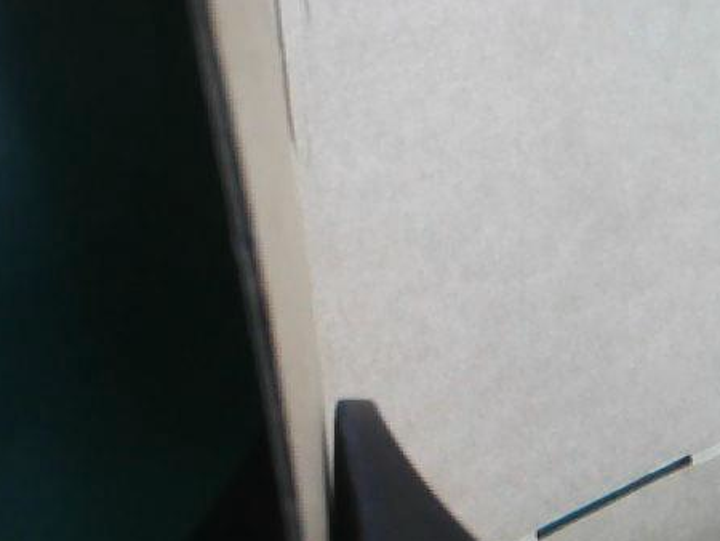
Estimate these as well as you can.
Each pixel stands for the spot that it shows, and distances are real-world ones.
Can you estimate how far the point at [48, 85] is from the point at [474, 279]? No need to be exact.
10 cm
camera-to-point at [692, 103] minus camera-to-point at [112, 213]? No need to be exact.
7 cm
What is the depth value of the point at [474, 279]? No need to be exact.
19 cm
